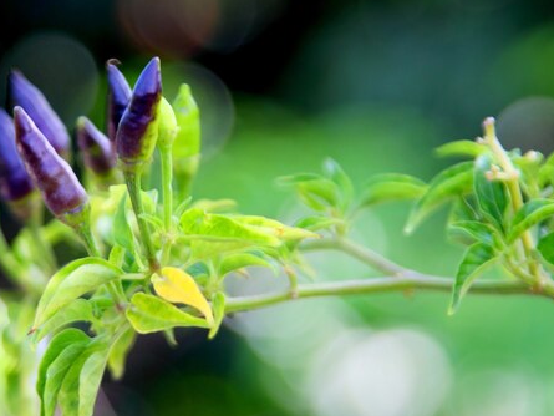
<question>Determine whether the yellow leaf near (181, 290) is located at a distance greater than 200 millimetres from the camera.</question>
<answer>Yes.</answer>
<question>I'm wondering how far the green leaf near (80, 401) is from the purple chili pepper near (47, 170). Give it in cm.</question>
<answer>5.2</answer>
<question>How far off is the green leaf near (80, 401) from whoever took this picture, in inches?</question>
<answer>13.4</answer>
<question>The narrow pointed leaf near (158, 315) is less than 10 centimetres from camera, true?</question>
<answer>No.</answer>
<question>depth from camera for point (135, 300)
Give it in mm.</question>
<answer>335</answer>
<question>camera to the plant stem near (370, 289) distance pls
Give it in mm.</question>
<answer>366</answer>
